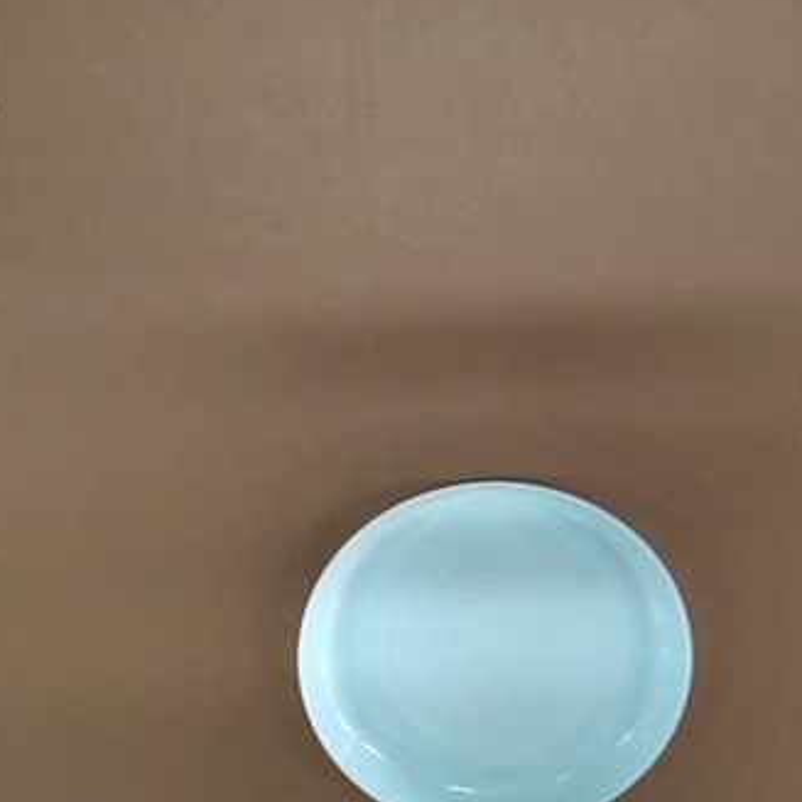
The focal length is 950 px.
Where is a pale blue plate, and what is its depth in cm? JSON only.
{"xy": [499, 638], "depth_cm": 46.0}
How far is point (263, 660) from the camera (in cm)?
46.7
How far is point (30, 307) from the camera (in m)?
0.420
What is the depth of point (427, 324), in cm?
41.8
